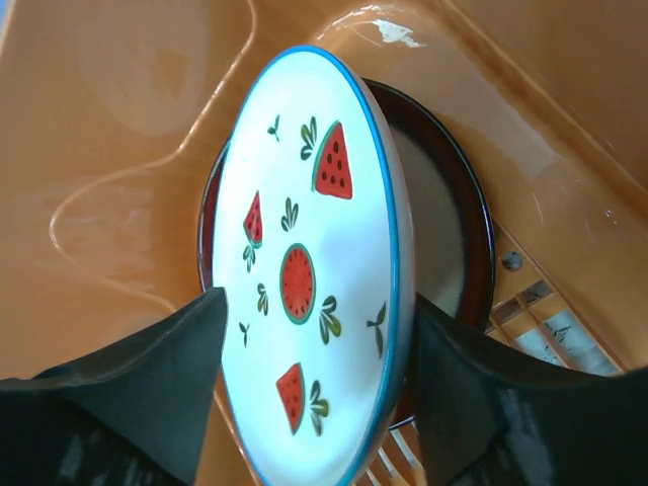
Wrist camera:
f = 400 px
(1) Find the distance between point column 61, row 231 and the camera. Answer in inches.
Solution: 9.6
(2) Estimate the camera's range to point column 83, row 37. Answer in inches.
Solution: 7.3
(3) Q: distance between point column 487, row 461 and point column 281, row 102 (inches)?
Solution: 6.5
(4) What distance is point column 471, row 52 from the camera at (inches)?
Solution: 7.6
(5) What's the camera depth reading for point column 58, row 325 (inches)?
Solution: 9.0
(6) Please tell me the depth of point column 281, row 102 as seen from the camera. Answer in inches.
Solution: 7.4
